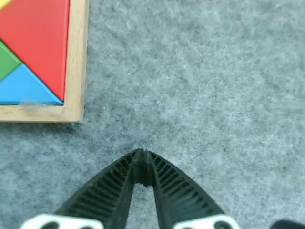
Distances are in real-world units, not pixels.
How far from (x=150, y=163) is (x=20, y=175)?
7.8cm

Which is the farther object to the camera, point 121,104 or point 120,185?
point 121,104

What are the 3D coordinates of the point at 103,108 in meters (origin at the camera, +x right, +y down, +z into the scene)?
(-0.034, -0.004, 0.135)

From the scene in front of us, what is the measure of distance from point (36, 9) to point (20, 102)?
0.06m

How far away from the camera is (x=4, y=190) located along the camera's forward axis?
4.87 inches

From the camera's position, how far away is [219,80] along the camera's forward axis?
14.4 centimetres

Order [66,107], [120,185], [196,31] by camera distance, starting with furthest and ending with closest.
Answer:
[196,31], [66,107], [120,185]

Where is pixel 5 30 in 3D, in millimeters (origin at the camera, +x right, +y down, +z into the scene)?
(-91, -50, 127)

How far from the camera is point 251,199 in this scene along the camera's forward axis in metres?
0.14

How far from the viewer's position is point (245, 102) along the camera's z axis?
0.14 meters

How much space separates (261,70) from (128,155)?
107 millimetres

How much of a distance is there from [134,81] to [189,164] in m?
0.06

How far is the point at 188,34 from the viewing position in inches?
5.78

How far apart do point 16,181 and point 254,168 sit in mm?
145

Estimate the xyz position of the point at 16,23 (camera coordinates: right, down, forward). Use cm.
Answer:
(-8.5, -5.5, 12.9)

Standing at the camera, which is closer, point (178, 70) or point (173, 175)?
point (173, 175)

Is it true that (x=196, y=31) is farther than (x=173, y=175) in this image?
Yes

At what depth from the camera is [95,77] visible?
13.7cm

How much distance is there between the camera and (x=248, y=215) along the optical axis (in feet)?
0.44

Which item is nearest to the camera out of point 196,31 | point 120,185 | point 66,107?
point 120,185

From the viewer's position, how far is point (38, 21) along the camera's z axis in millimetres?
130

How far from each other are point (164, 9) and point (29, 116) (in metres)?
0.11

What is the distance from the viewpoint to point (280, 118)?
0.14 metres
